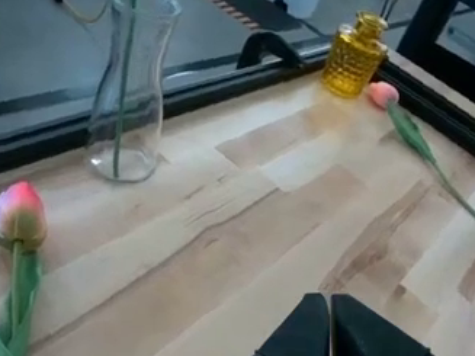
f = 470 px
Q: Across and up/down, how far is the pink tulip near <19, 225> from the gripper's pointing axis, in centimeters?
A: left: 18 cm, then down: 4 cm
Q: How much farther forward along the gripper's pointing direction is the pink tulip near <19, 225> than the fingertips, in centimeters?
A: 18 cm
